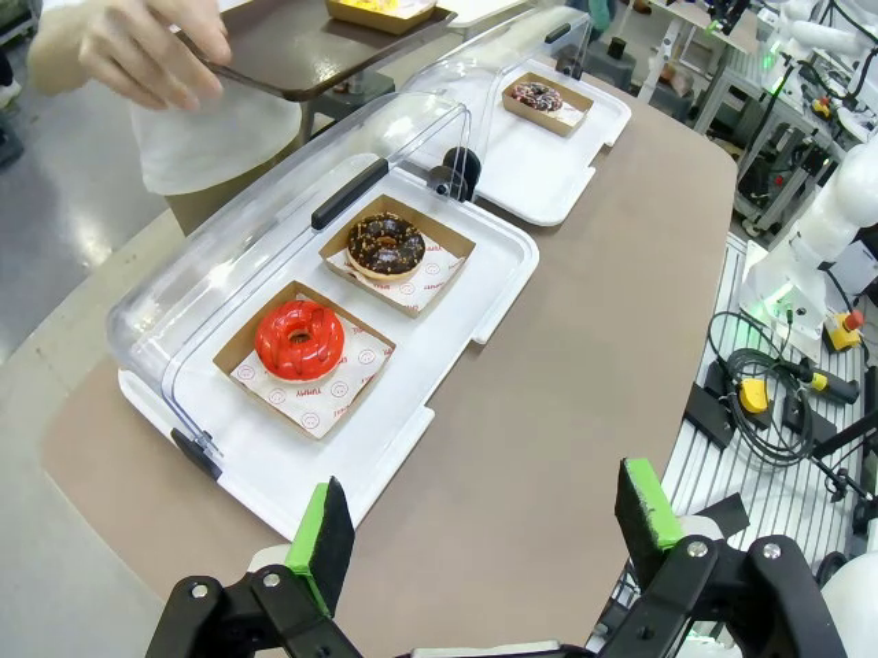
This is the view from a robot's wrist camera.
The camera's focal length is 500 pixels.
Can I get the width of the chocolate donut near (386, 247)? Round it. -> 0.09 m
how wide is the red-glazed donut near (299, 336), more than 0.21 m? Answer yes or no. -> no
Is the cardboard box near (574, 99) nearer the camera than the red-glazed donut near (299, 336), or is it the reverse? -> the red-glazed donut
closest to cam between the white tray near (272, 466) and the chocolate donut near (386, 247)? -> the white tray
